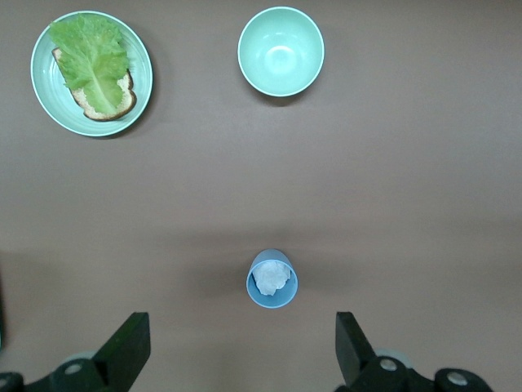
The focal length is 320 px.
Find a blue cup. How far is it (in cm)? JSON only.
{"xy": [285, 294], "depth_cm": 52.2}
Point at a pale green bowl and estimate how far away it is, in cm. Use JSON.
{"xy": [281, 45], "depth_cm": 53.3}
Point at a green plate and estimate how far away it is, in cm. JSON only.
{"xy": [55, 97], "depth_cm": 53.6}
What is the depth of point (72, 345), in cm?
61.4
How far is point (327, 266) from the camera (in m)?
0.598
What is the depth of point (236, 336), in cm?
61.5
